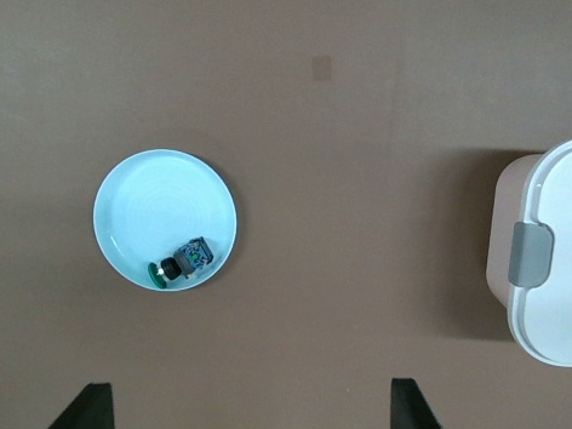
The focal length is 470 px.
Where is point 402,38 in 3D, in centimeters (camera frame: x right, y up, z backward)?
(14.5, 21.8, -57.8)

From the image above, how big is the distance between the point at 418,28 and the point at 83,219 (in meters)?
0.497

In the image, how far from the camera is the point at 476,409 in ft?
2.145

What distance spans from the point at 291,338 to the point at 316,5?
434 mm

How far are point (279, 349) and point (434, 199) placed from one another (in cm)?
29.0

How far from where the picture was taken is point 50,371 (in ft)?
2.162

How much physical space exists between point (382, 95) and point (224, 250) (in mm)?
282

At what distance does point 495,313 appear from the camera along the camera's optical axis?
63.1 centimetres

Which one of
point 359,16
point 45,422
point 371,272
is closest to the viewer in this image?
point 359,16

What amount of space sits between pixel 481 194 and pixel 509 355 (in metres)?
0.228

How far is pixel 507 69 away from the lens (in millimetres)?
581

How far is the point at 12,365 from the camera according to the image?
2.161 feet

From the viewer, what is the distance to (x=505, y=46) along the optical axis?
1.893 ft

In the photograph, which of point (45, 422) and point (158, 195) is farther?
point (45, 422)

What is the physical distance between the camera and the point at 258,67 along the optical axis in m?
0.587

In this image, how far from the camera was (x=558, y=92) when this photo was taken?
1.916ft

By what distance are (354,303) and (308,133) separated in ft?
0.768

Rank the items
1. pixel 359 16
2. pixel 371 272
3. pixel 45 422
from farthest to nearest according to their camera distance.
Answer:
pixel 45 422
pixel 371 272
pixel 359 16

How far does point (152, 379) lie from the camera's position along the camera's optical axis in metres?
0.658

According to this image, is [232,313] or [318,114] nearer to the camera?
[318,114]

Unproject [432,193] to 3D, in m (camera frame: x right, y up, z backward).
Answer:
(0.189, 0.027, -0.608)

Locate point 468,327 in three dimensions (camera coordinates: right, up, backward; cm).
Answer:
(24.7, -15.4, -63.5)

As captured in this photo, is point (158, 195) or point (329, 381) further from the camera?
point (329, 381)
